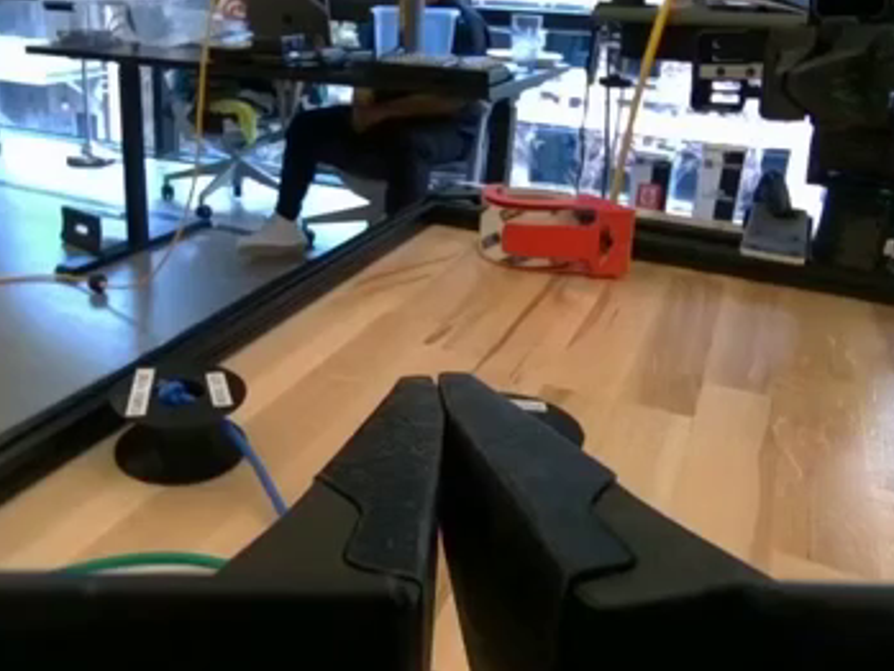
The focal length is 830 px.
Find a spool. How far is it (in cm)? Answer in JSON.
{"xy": [175, 449], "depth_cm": 41.0}
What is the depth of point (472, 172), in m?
2.818
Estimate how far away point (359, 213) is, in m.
3.424
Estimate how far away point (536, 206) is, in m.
0.696
